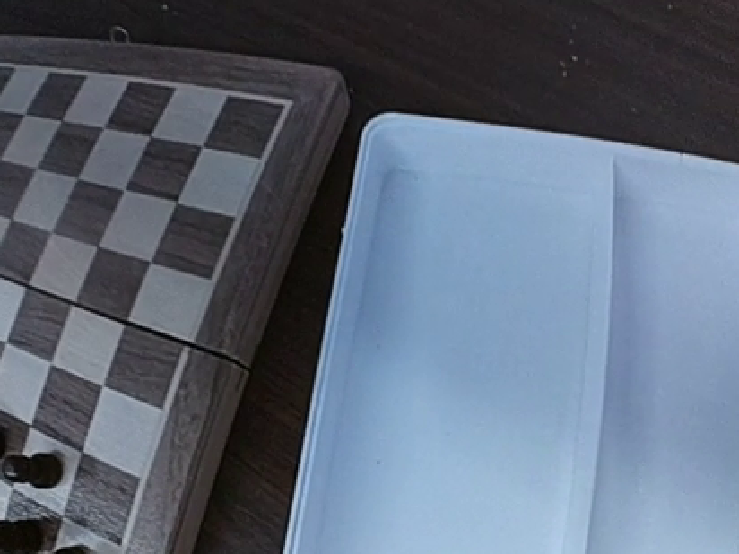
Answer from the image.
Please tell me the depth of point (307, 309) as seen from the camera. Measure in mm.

268 millimeters.

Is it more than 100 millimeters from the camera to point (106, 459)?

yep

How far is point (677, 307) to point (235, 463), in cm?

About 20 centimeters, straight-line.

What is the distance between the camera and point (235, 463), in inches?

Around 10 inches.

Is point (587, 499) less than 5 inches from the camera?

nope

